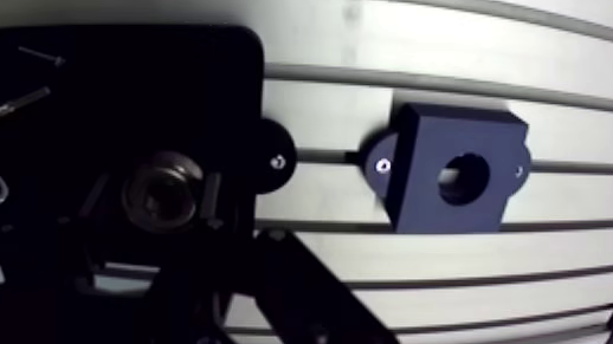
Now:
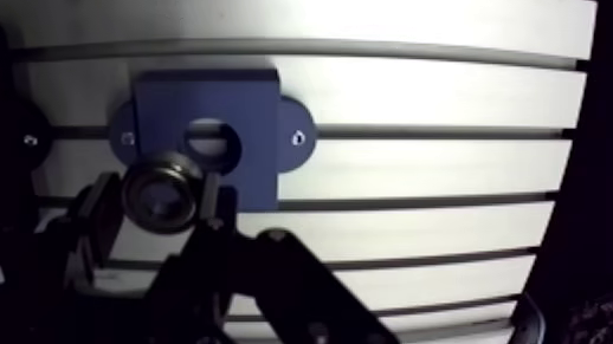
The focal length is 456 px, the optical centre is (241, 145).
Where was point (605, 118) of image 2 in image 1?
out of view
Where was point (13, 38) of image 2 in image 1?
[269, 52]
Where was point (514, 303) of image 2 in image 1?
[611, 310]
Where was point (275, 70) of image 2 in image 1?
[510, 112]
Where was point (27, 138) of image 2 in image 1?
[276, 160]
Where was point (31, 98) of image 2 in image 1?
[278, 118]
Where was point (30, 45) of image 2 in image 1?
[288, 62]
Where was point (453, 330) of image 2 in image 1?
[568, 334]
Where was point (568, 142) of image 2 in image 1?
out of view
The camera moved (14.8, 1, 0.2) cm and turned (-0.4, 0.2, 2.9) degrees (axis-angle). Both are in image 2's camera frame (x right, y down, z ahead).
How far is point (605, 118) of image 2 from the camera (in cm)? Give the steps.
Same point in image 1: out of view, so can't triangulate
Estimated depth ≈ 25.8 cm
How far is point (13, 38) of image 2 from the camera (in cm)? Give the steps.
Same point in image 1: (269, 52)
Lens distortion: too large to triangulate
Estimated depth ≈ 24.0 cm
